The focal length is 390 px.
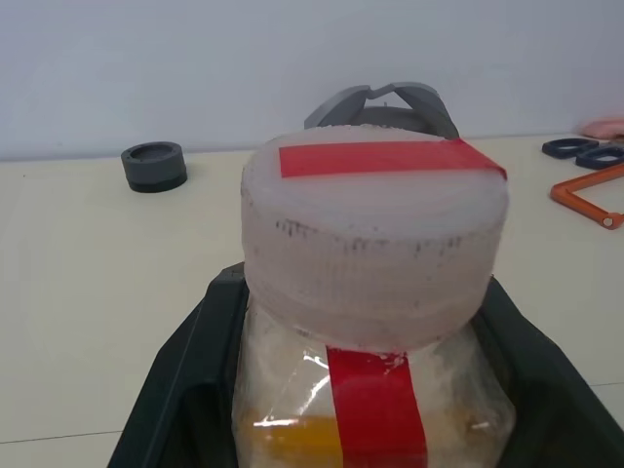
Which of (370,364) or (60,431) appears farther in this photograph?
(60,431)

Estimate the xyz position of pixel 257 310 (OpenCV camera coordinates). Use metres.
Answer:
(-0.010, 0.013, 0.068)

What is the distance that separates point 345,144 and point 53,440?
21.9 centimetres

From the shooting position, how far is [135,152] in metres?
0.432

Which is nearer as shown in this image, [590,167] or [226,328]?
[226,328]

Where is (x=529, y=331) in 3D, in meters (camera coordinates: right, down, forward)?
(0.037, 0.017, 0.066)

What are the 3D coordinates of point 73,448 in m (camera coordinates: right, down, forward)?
(-0.117, 0.106, 0.187)

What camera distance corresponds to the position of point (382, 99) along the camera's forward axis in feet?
1.419

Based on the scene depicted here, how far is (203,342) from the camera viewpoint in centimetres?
6.3

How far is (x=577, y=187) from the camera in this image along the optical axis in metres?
0.394

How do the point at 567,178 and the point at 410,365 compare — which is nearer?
the point at 410,365

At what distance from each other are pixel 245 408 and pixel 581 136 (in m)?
0.650

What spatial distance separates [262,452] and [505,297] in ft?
0.166

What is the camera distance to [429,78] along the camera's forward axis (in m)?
0.511

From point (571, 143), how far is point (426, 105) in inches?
8.41

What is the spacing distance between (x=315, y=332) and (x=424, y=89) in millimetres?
426

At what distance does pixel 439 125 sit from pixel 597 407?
1.405ft

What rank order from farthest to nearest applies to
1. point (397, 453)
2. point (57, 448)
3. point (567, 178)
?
point (567, 178) > point (57, 448) > point (397, 453)

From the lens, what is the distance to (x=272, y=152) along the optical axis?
0.216 feet

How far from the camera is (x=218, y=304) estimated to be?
0.229 ft

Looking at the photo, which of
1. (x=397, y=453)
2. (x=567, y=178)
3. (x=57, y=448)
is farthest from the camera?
(x=567, y=178)

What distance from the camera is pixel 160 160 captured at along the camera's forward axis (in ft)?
1.370

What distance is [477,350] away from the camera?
0.215ft
